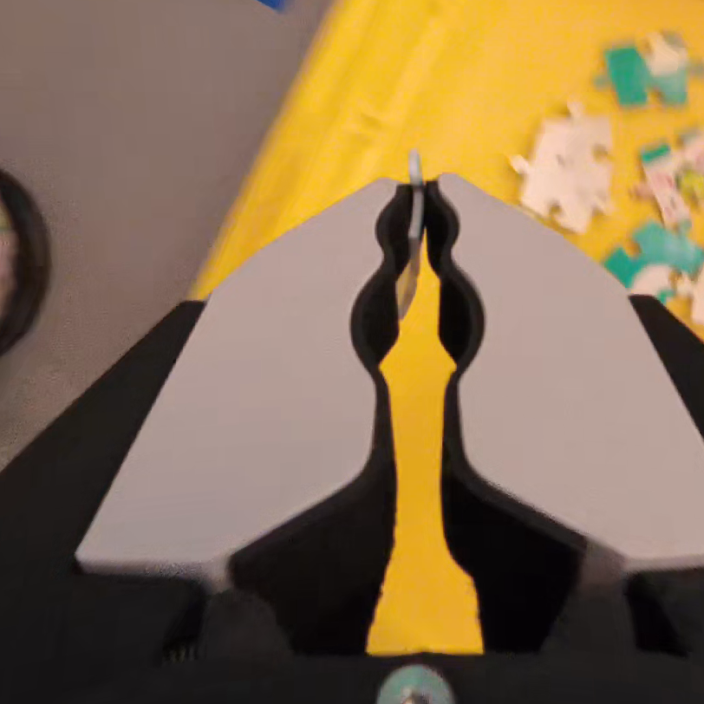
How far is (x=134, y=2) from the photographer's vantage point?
0.287 m

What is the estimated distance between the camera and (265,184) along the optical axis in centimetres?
17.6

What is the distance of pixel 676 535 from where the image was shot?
67 millimetres

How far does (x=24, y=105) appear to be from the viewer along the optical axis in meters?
0.307

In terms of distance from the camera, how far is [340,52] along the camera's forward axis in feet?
0.544

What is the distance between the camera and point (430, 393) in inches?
10.68

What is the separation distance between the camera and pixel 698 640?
61 mm

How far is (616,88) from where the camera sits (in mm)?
233

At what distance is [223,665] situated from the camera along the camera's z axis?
2.34 inches
